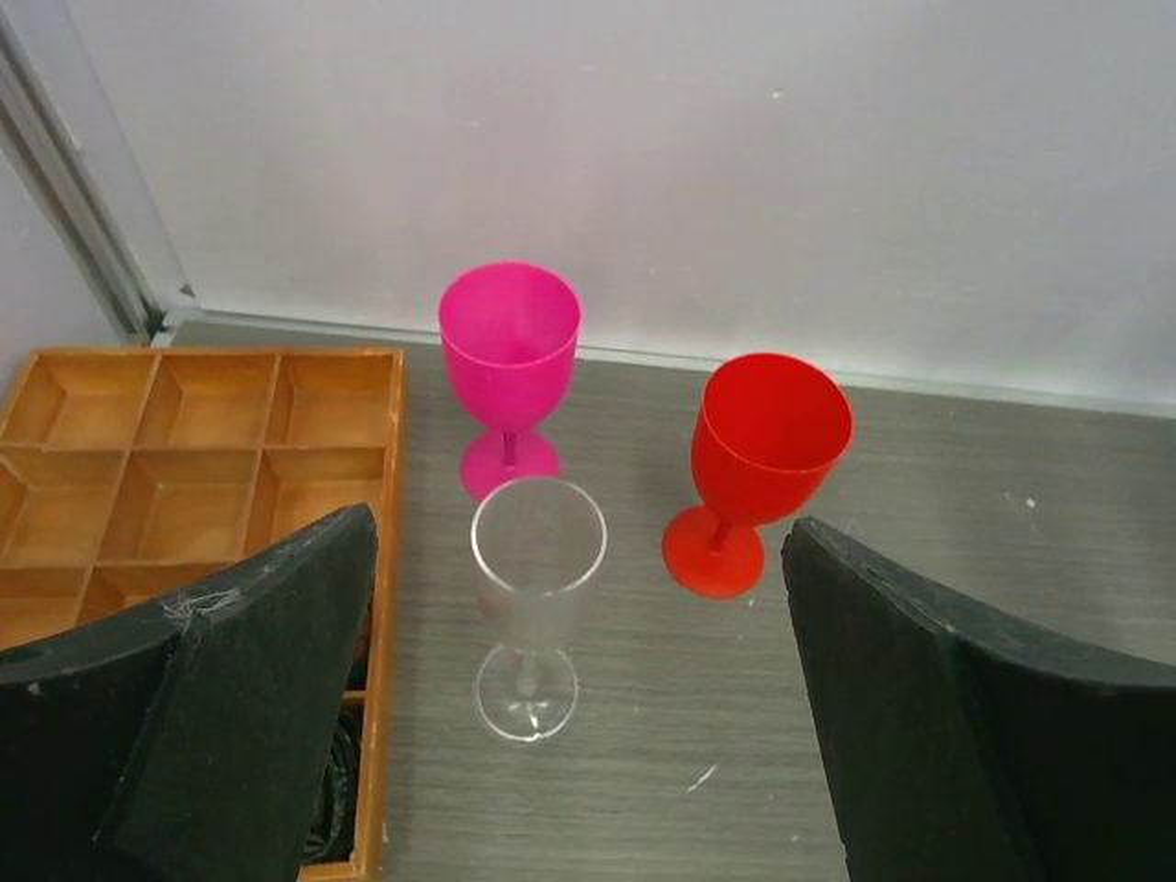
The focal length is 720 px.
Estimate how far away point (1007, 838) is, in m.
0.073
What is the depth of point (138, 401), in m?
0.541
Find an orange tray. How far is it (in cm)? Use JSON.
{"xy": [157, 463], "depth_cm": 48.8}
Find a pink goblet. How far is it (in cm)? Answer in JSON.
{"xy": [508, 316], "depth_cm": 46.6}
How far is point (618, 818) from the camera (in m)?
0.417
